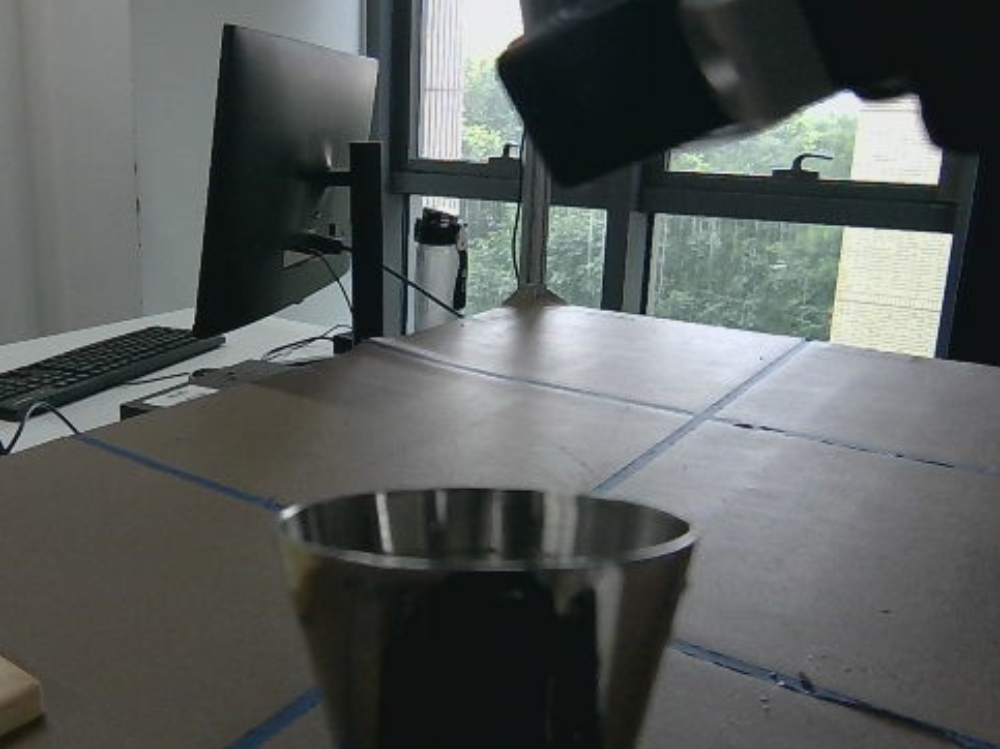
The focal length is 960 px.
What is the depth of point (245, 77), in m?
0.966
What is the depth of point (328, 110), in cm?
119.5
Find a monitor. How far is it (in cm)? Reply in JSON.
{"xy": [292, 96], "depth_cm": 108.8}
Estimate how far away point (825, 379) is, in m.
1.030
